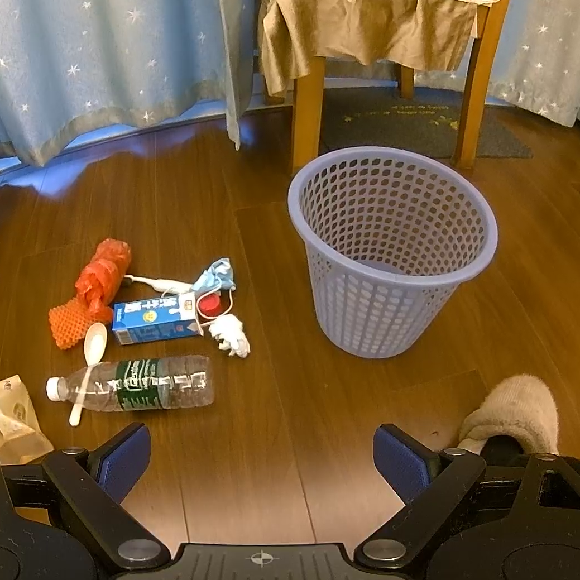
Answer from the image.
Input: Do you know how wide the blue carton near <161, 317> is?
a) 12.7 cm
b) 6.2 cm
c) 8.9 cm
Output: b
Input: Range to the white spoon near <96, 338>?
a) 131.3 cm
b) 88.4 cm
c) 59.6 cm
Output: c
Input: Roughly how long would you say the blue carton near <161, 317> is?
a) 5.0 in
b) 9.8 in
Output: a
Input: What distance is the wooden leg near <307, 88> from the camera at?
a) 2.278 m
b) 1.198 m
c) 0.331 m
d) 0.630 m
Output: d
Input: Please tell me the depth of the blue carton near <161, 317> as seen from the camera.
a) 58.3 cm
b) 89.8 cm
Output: a
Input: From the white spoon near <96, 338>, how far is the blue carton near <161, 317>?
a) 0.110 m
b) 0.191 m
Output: a
